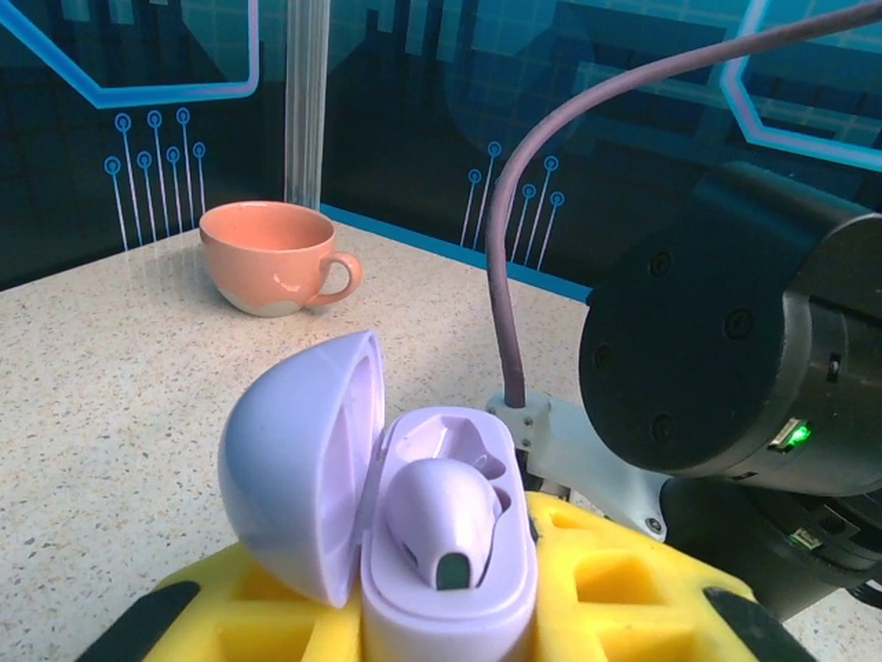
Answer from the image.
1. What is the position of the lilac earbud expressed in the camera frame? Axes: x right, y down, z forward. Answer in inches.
(0.0, 0.8, 2.4)
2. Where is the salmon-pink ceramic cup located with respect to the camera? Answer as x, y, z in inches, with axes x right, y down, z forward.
(-5.4, -2.4, 16.9)
